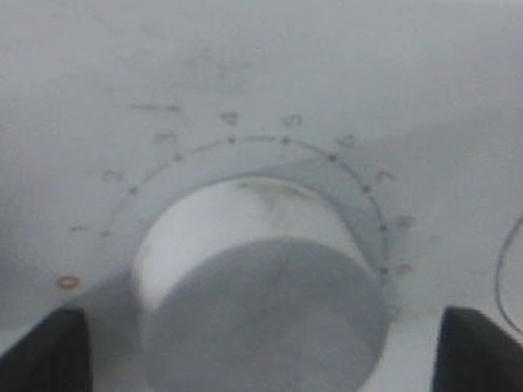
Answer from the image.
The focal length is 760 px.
claw alignment to the timer dial located at column 256, row 325: left by 0 mm, up by 12 mm
